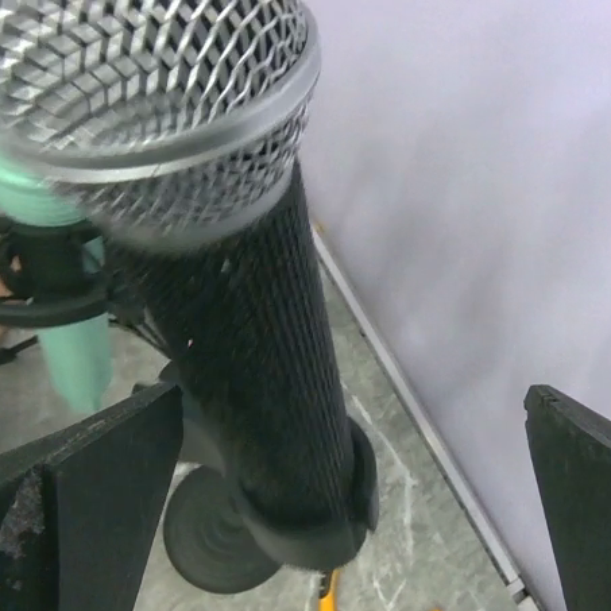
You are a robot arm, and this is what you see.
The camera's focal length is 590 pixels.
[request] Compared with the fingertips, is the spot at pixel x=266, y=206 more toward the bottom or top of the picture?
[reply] top
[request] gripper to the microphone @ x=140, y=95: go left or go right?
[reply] left
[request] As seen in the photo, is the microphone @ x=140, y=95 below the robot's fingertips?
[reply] no
